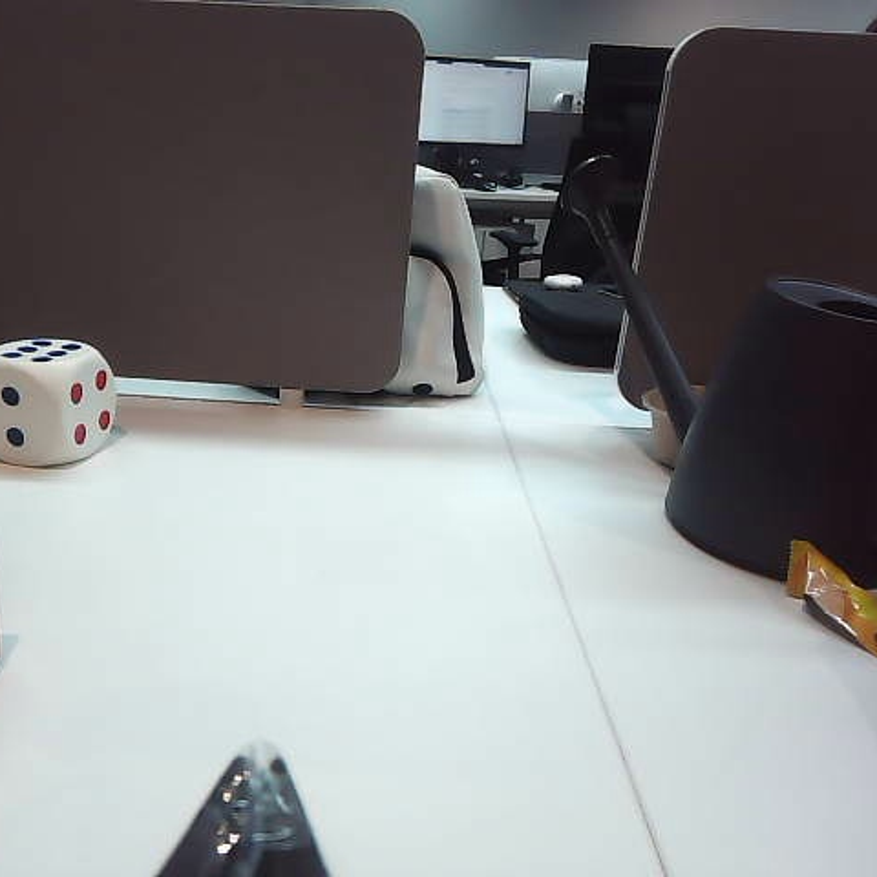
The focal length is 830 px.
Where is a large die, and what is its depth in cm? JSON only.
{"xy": [46, 401], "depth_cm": 61.1}
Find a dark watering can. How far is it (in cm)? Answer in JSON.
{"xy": [792, 430], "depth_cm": 51.6}
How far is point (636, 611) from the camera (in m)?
0.488
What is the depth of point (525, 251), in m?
3.330
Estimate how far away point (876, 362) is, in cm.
48.8
